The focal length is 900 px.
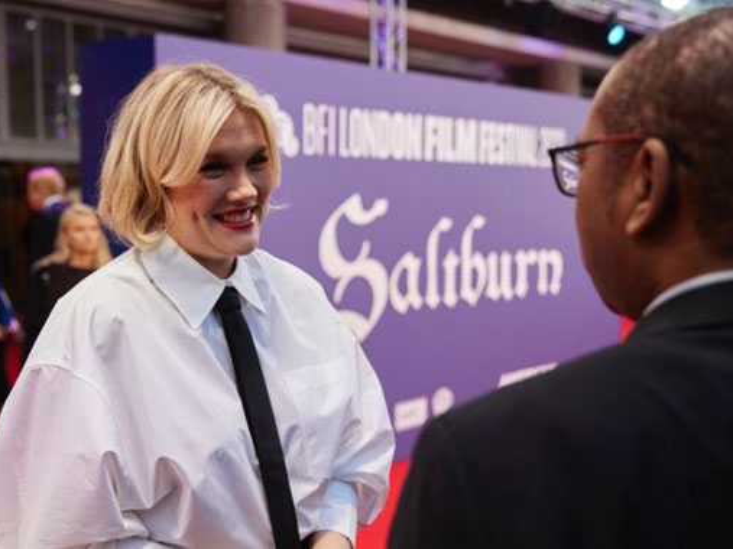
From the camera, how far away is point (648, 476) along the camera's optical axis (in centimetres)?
58

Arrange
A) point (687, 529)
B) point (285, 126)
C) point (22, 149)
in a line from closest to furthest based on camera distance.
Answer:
point (687, 529)
point (285, 126)
point (22, 149)

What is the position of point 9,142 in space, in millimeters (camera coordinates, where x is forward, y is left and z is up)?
(8273, 3257, 1207)

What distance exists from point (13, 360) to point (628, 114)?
344 inches

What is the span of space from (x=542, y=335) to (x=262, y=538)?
4.26 metres

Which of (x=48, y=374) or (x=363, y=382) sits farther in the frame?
(x=363, y=382)

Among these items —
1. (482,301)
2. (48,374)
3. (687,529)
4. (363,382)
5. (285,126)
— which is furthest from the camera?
(482,301)

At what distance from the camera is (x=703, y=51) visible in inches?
25.9

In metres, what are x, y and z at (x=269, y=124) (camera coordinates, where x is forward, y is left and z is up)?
(1.53, 0.16, 0.25)

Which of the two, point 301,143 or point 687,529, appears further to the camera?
point 301,143

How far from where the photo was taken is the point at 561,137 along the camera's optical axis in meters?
5.57

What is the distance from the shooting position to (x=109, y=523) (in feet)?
4.21

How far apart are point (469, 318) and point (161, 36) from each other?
238cm

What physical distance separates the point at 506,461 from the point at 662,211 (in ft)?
0.78

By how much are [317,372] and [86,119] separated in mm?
2266

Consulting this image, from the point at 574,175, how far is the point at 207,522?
2.52 ft

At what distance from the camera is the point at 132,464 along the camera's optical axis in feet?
4.32

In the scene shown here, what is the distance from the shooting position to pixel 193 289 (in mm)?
1446

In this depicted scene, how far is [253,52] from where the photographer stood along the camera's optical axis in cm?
368

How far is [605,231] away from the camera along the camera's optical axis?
2.44ft

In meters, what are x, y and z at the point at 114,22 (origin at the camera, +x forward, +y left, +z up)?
(8.88, 2.47, 2.48)

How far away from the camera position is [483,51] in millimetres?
11432

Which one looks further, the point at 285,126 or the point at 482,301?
the point at 482,301
